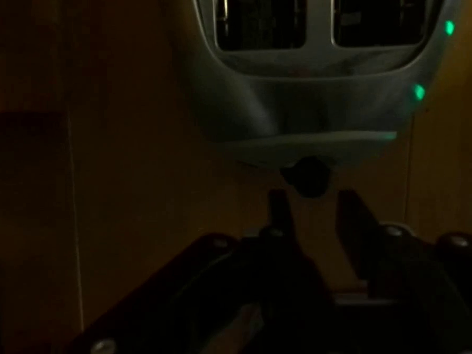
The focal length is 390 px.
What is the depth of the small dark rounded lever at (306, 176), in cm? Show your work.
Real size: about 2.0 cm
Endpoints: (295, 188), (323, 161)
Apparent size = sqrt((323 - 295)^2 + (188 - 161)^2) = 39 px
Distance from the camera = focal length * real size / apparent size = 390 * 2.0 / 39 = 20.0 cm
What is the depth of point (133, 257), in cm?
35.3
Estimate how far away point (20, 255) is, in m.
0.35
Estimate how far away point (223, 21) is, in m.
0.17
